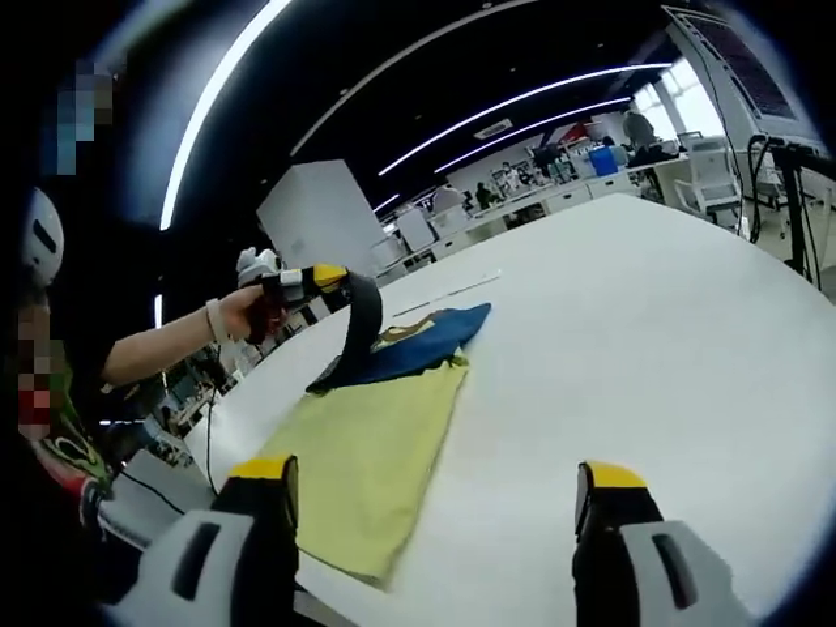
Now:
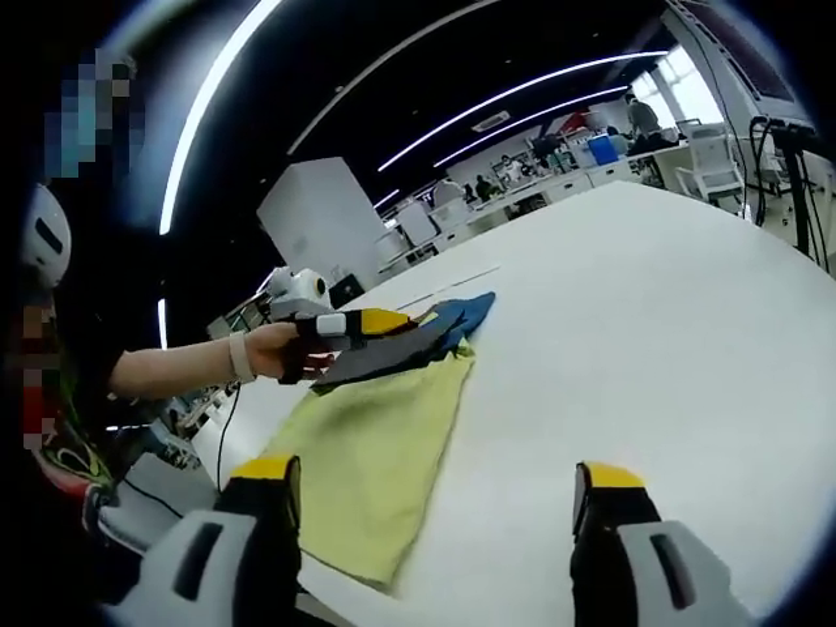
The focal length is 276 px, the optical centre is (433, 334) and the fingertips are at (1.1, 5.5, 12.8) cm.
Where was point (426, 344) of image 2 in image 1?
[422, 351]
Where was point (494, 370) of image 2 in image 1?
[489, 378]
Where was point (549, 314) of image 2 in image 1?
[543, 326]
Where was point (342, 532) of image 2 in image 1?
[339, 530]
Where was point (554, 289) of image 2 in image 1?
[549, 301]
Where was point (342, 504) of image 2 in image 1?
[339, 504]
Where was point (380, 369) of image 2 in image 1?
[376, 374]
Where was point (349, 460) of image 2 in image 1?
[345, 461]
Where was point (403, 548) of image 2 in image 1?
[398, 545]
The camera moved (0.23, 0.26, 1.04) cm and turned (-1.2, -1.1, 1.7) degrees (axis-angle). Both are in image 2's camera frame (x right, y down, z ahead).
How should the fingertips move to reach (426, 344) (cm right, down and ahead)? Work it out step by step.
Match in image 1: (422, 351)
Lens distortion: small
Without the rotation = (422, 351) rotated by (1.2, 1.1, -1.7) degrees = (428, 345)
Shift in x = 428 - 426 = 2 px, too small to triangulate
Depth by eye: about 35.4 cm
Right of the camera = (x - centre x) * depth / focal length = (426 - 433) * 35.4 / 276 = -0.9 cm
Down from the camera = (y - centre y) * depth / focal length = (344 - 334) * 35.4 / 276 = 1.3 cm
From the fingertips = (right, down, depth) - fingertips = (-0.9, 1.3, 35.4) - (1.1, 5.5, 12.8) = (-2.0, -4.2, 22.6) cm
Would the fingertips close on that exact spot? no
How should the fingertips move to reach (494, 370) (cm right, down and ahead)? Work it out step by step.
Match in image 1: (489, 378)
Lens distortion: small
Without the rotation = (489, 378) rotated by (1.2, 1.1, -1.7) degrees = (496, 371)
Shift in x = 496 - 494 = 2 px, too small to triangulate
Depth by eye: about 25.3 cm
Right of the camera = (x - centre x) * depth / focal length = (494 - 433) * 25.3 / 276 = 5.6 cm
Down from the camera = (y - centre y) * depth / focal length = (370 - 334) * 25.3 / 276 = 3.3 cm
From the fingertips = (right, down, depth) - fingertips = (5.6, 3.3, 25.3) - (1.1, 5.5, 12.8) = (4.5, -2.2, 12.5) cm
Would the fingertips close on that exact spot? no
